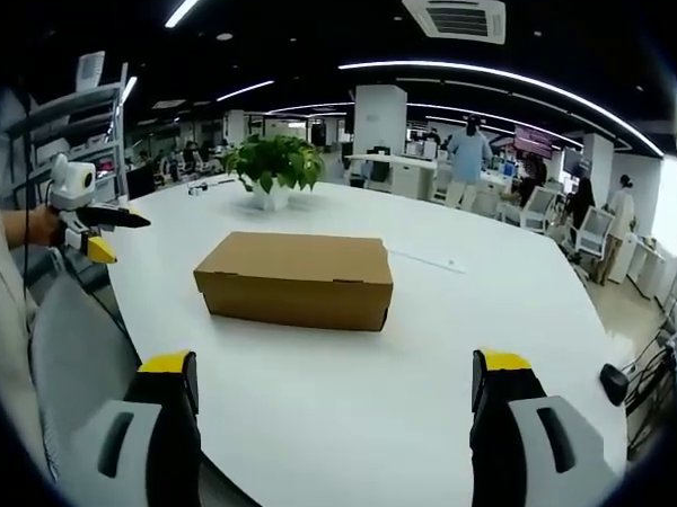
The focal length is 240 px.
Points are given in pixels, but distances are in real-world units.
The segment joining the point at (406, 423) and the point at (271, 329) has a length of 9.4in.
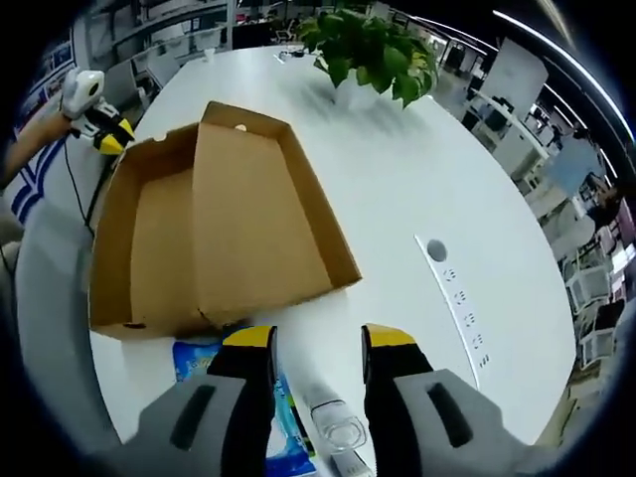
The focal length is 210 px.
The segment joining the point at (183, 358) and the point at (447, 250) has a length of 15.6in.
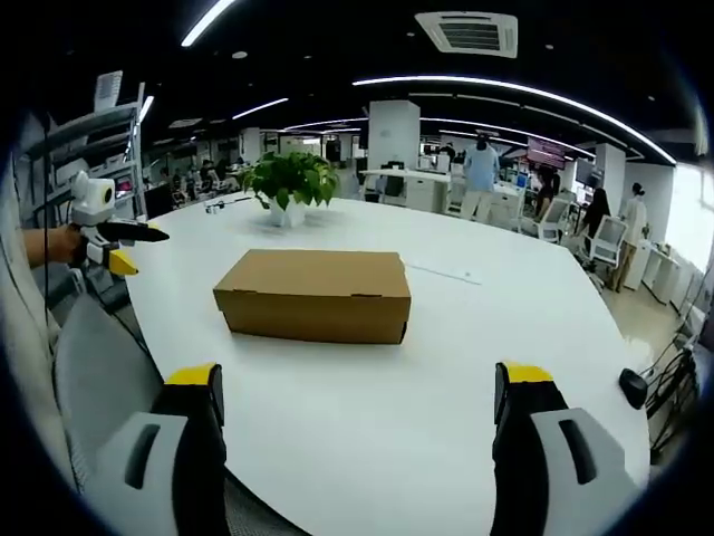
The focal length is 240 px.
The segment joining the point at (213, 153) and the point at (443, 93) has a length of 238.7in.
